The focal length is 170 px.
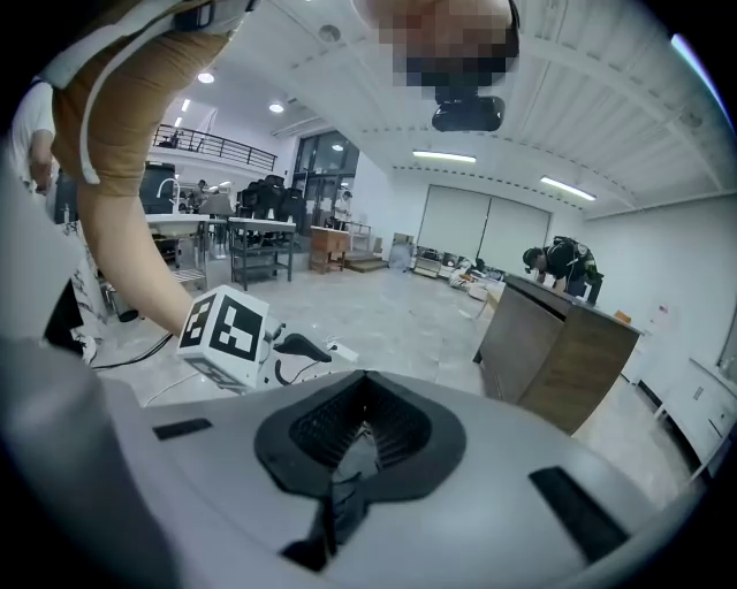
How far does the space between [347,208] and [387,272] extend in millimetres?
2313

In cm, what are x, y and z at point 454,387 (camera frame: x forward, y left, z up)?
(95.4, -54.8, -62.2)

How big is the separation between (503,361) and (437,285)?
314.2cm

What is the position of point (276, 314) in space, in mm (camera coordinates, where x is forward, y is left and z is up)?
(1427, 798, -226)

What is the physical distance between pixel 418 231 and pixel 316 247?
3143 mm

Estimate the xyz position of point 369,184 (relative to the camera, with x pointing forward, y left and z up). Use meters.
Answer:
(5.145, -0.045, 3.374)

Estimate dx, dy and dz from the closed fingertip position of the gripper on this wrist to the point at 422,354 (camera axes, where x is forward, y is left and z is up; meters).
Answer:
(1.146, -0.421, -0.450)

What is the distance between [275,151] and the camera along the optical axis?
662.0cm

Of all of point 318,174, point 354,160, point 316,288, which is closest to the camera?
point 316,288

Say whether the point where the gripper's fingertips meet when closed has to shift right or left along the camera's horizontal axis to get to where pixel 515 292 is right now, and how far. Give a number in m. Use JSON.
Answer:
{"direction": "right", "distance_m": 0.909}

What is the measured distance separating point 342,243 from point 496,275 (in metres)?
4.07

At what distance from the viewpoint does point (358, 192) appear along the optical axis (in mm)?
5376

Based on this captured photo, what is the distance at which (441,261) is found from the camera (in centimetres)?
470.8

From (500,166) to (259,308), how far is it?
4.67 metres

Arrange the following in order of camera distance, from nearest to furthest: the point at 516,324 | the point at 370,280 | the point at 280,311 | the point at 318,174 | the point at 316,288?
the point at 516,324 → the point at 280,311 → the point at 316,288 → the point at 370,280 → the point at 318,174

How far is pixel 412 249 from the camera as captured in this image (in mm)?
4775

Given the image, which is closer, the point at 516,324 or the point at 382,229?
the point at 516,324

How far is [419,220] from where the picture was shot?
4.71 meters

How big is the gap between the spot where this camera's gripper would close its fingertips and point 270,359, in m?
0.14

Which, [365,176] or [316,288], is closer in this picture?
[316,288]

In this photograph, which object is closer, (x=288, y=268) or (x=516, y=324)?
(x=516, y=324)

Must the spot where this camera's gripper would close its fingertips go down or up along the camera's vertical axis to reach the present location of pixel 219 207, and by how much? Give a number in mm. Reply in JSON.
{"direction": "up", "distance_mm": 1150}

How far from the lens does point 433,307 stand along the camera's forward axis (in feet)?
7.65

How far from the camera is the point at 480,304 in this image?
2978 millimetres

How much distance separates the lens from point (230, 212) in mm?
1988

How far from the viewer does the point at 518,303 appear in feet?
2.63

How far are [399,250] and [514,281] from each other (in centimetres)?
394.5
